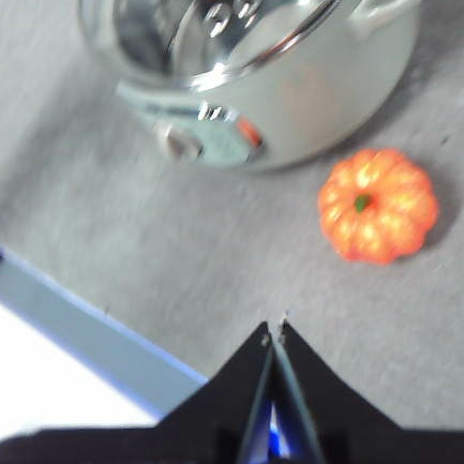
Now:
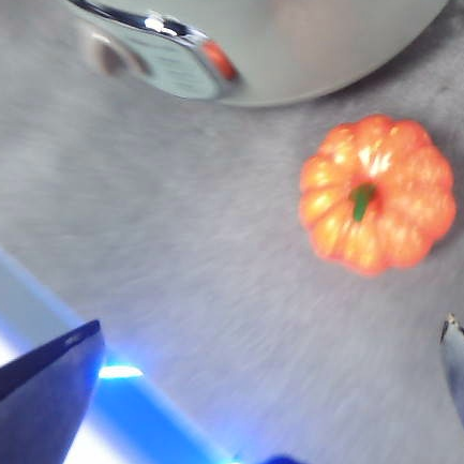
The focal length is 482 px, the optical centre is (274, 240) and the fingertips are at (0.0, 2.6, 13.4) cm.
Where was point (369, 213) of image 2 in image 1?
[370, 212]
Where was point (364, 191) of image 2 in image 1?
[363, 196]
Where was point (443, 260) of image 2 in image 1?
[440, 250]
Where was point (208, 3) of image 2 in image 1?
[237, 91]
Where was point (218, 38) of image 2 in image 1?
[247, 113]
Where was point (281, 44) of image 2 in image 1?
[288, 111]
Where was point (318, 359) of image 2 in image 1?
[358, 344]
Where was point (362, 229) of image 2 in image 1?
[367, 225]
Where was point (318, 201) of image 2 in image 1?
[332, 213]
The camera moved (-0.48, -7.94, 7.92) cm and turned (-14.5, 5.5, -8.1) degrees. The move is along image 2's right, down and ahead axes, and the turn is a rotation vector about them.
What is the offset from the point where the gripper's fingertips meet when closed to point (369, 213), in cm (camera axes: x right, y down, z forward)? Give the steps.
In image 1: (370, 212)
Lens distortion: small
Corrected for the turn = (370, 212) rotated by (14.5, -5.5, 8.1) degrees = (338, 98)
Parallax in y = 98 - 213 = -115 px
Pixels from centre = 98 - 240 = -142 px
Depth = (focal length * move down - pixels from centre * move ahead) / parallax = (482 * (-7.94) - (-142) * 7.92) / (-115) = (-3827.08 - (-1124.64)) / (-115) = -2702.44 / (-115) = 23.5 cm
Right of the camera = (x - centre x) * depth / focal length = (369 - 274) * 23.5 / 482 = 4.6 cm
Down from the camera = (y - centre y) * depth / focal length = (213 - 240) * 23.5 / 482 = -1.3 cm
From the fingertips = (right, down, depth) - fingertips = (4.6, -1.3, 23.5) - (0.0, 2.6, 13.4) = (4.6, -3.9, 10.1) cm
Is that point where the fingertips would close? no
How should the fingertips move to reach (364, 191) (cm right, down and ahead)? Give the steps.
In image 1: (363, 196)
Lens distortion: small
Corrected for the turn = (363, 196) rotated by (14.5, -5.5, 8.1) degrees = (334, 80)
Parallax in y = 80 - 191 = -111 px
Pixels from centre = 80 - 240 = -160 px
Depth = (focal length * move down - pixels from centre * move ahead) / parallax = (482 * (-7.94) - (-160) * 7.92) / (-111) = (-3827.08 - (-1267.2)) / (-111) = -2559.88 / (-111) = 23.1 cm
Right of the camera = (x - centre x) * depth / focal length = (364 - 274) * 23.1 / 482 = 4.3 cm
Down from the camera = (y - centre y) * depth / focal length = (191 - 240) * 23.1 / 482 = -2.3 cm
From the fingertips = (right, down, depth) - fingertips = (4.3, -2.3, 23.1) - (0.0, 2.6, 13.4) = (4.3, -4.9, 9.7) cm
Is that point where the fingertips would close? no
